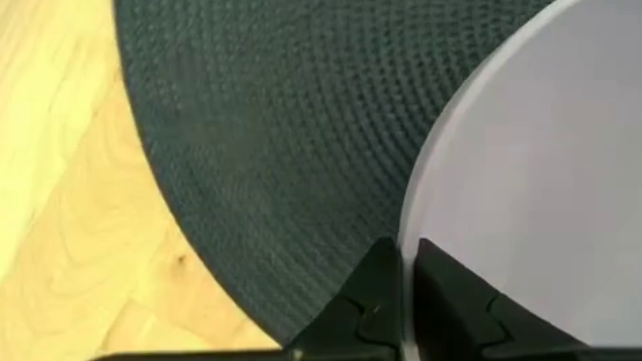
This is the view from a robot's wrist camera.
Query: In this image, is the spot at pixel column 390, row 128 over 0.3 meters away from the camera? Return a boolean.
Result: False
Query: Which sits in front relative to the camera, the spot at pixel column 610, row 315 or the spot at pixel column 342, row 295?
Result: spot at pixel column 342, row 295
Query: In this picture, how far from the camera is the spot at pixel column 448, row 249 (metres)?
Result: 0.115
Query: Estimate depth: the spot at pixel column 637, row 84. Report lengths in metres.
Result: 0.113
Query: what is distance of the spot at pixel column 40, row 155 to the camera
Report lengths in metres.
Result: 0.167
